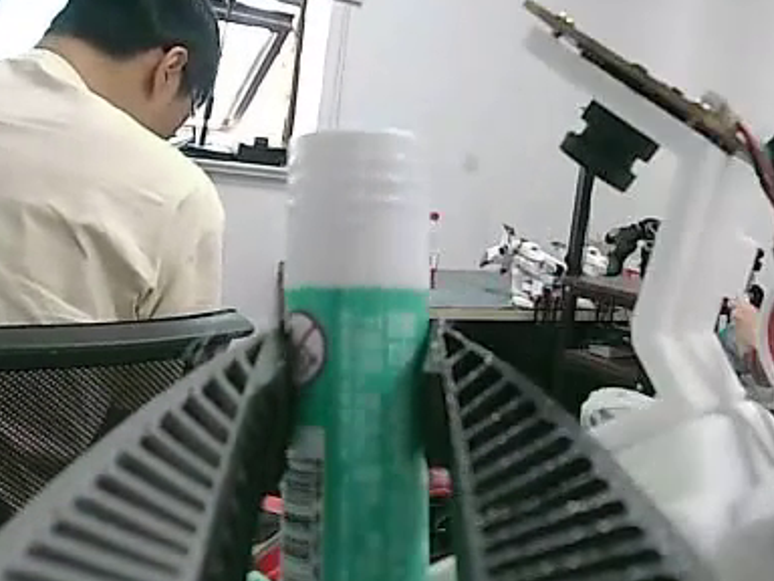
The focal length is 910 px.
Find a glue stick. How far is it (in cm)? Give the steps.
Position in the image: (353, 531)
Endpoints: (300, 391), (421, 391)
Size in the image = 421 - 300 = 121 px
Real size ≈ 1.6 cm
Depth = focal length · real size / size in the image = 910 · 1.6 / 121 = 12.0 cm
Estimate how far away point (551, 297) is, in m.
2.443
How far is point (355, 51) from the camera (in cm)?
308.5
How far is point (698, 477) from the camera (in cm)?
13.2
